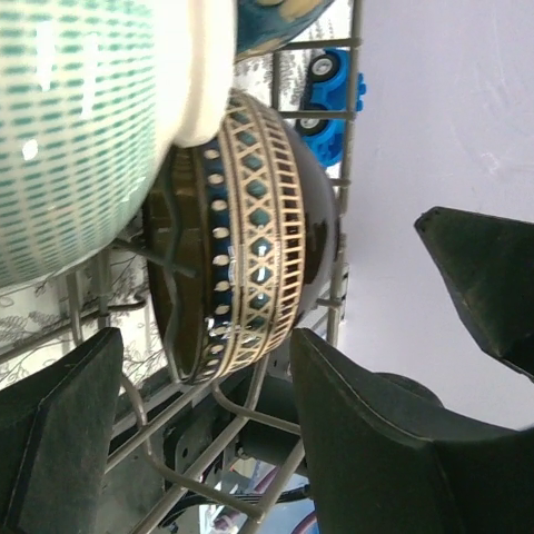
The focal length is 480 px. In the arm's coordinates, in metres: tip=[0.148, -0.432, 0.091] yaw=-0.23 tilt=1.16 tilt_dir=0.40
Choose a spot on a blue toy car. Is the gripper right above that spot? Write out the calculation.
Blue toy car: pixel (325, 86)
Going straight down, the gripper lands at: (186, 327)
Error right in the image ≈ 0.295 m
Error up in the image ≈ 0.093 m
Image right, in the arm's axes = (cos(yaw), sin(yaw)) = (cos(-0.23), sin(-0.23)) = (0.974, -0.228)
Image up, in the arm's axes = (-sin(yaw), cos(yaw)) = (0.228, 0.974)
Move = error right * image right + error up * image up = 0.295 * (0.974, -0.228) + 0.093 * (0.228, 0.974) = (0.309, 0.023) m
Goal = tip + move = (0.148, -0.432) + (0.309, 0.023) = (0.457, -0.409) m
Length of the move = sqrt(0.309^2 + 0.023^2) = 0.310 m
Lined up (within 0.02 m)? 0.310 >= 0.02, so no
